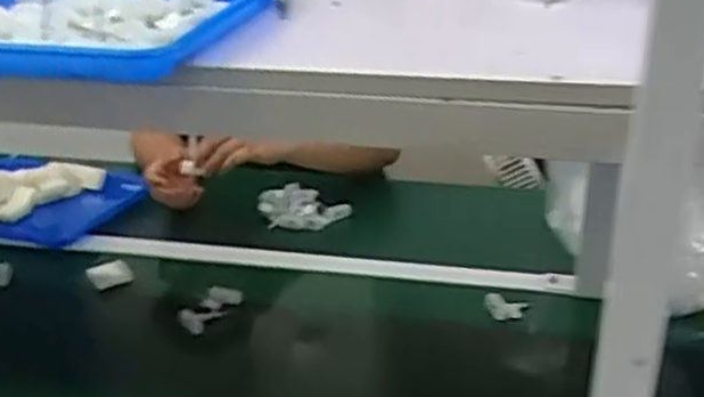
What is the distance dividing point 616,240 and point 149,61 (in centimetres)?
59.2

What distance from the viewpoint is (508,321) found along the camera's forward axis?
92.4 centimetres

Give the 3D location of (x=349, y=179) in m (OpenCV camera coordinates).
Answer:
(-0.003, -0.025, 1.085)

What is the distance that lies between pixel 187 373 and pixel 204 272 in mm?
313

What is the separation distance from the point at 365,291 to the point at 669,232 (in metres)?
0.362

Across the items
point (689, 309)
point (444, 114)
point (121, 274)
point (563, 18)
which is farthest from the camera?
point (121, 274)

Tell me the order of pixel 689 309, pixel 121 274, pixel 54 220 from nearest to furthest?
pixel 689 309 < pixel 121 274 < pixel 54 220

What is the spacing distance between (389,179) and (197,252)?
26.4 cm

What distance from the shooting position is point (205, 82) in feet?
1.948

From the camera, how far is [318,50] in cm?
81.3

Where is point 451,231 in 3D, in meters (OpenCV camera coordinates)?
(0.135, 0.044, 1.113)

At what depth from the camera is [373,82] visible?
566 mm

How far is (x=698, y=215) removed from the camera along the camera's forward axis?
91.7 cm

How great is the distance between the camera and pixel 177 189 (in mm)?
1069

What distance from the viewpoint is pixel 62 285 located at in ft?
3.746

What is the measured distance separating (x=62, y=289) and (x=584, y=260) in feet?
2.290

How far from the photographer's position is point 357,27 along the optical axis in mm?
766

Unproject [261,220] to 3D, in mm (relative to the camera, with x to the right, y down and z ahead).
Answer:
(-118, 29, 1086)

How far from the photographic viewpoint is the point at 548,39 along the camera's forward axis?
0.747 m

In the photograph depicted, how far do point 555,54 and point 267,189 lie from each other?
457 millimetres

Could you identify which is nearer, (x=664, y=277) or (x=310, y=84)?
(x=310, y=84)

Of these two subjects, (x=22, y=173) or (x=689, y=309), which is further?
(x=22, y=173)

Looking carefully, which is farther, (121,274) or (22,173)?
(22,173)
